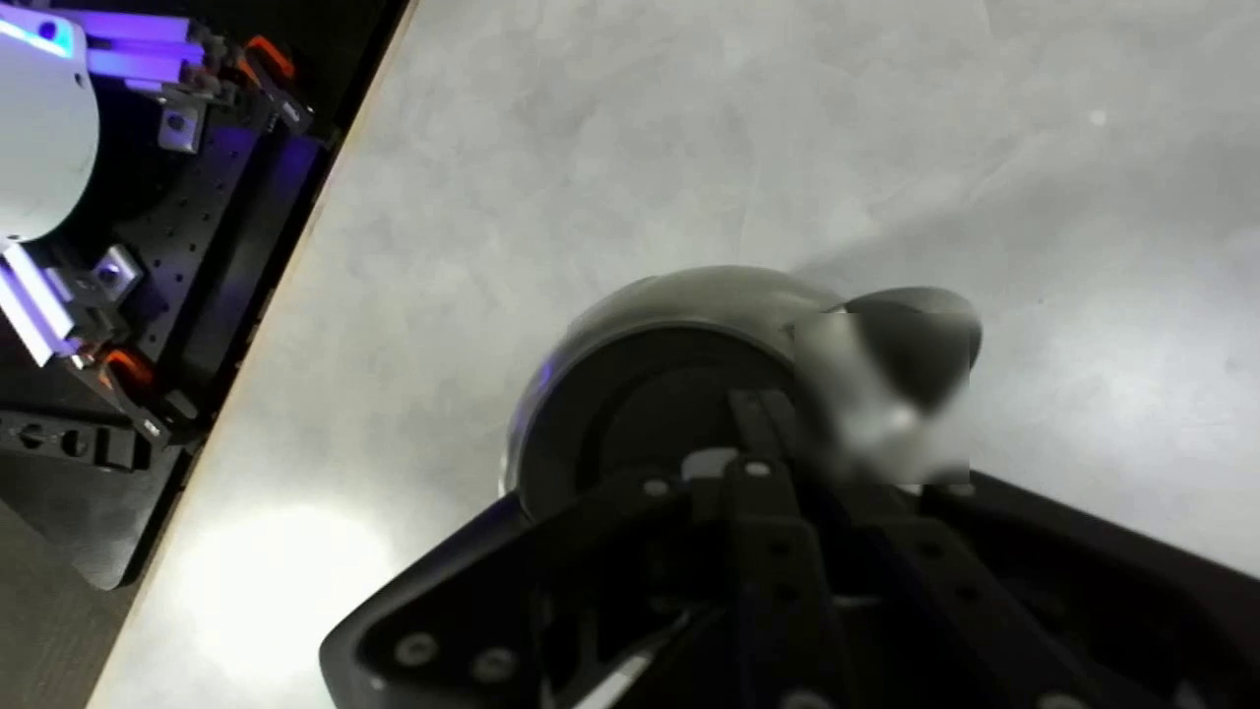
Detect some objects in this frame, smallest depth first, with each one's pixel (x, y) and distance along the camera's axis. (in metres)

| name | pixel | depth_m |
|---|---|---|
| black orange clamp | [267, 67] | 0.500 |
| black orange clamp | [167, 418] | 0.511 |

